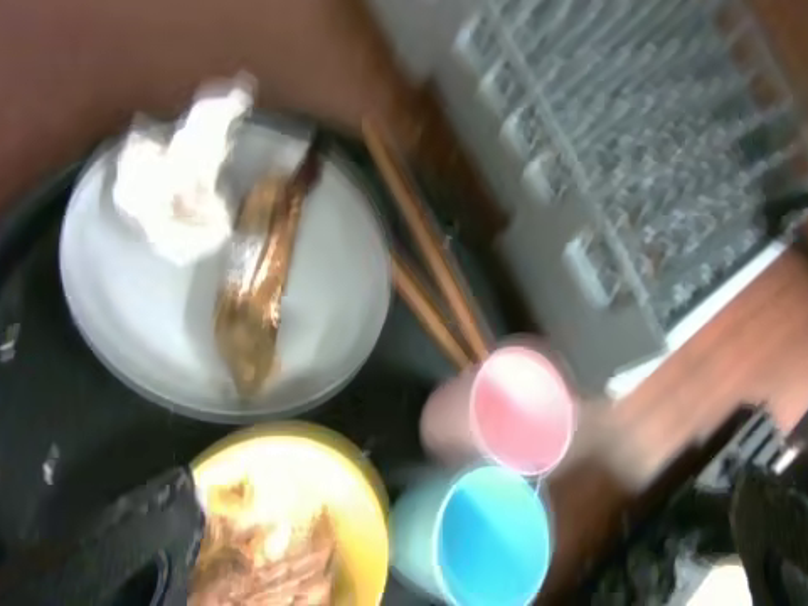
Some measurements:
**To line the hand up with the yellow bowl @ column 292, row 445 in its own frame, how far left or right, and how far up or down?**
left 9.6 centimetres, down 12.5 centimetres

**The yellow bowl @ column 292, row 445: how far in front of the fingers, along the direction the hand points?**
15.9 centimetres

